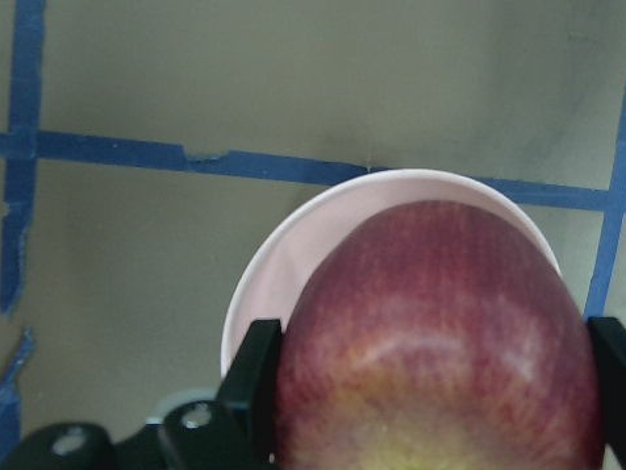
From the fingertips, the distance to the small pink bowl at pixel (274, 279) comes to 5.8 cm.
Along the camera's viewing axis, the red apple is 11.4 cm out.
